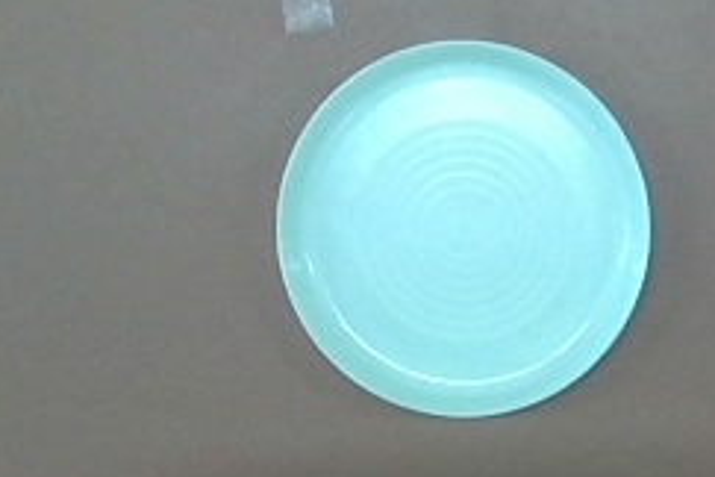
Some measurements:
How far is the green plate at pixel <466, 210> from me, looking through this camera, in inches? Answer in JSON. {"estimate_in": 22.6}
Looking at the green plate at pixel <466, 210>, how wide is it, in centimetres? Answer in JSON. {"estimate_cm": 18.5}
